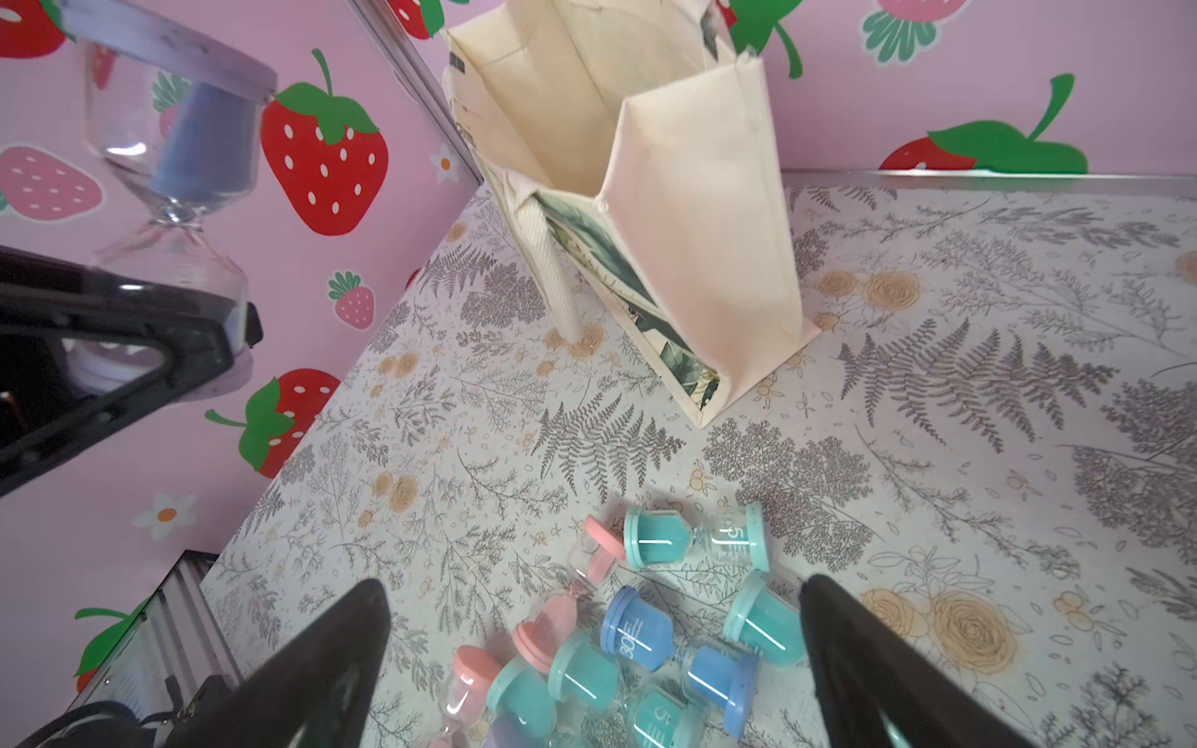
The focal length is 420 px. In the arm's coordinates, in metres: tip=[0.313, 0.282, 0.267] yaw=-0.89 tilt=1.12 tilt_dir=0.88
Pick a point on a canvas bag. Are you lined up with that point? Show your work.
Canvas bag: pixel (675, 126)
Where the gripper would land if it went straight down: (732, 658)
Gap right in the picture ≈ 0.038 m (as if seen from straight overhead; perspective puts the point's pixel left of the landing spot)
Gap up in the picture ≈ 0.196 m
Picture right, in the arm's axes = (cos(yaw), sin(yaw)) = (cos(-0.89), sin(-0.89)) = (0.629, -0.777)
Picture up, in the arm's axes = (-sin(yaw), cos(yaw)) = (0.777, 0.629)
Move = gap right × picture right + gap up × picture up = 0.038 × (0.629, -0.777) + 0.196 × (0.777, 0.629) = (0.176, 0.094) m
Goal = tip + move = (0.313, 0.282) + (0.176, 0.094) = (0.489, 0.376) m
Length of the move = √(0.176² + 0.094²) = 0.200 m
Lined up (within 0.02 m)? 0.200 ≥ 0.02, so no
